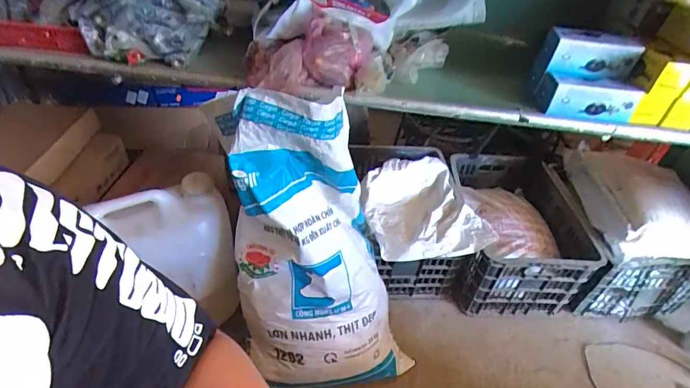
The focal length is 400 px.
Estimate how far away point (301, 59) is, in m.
0.844
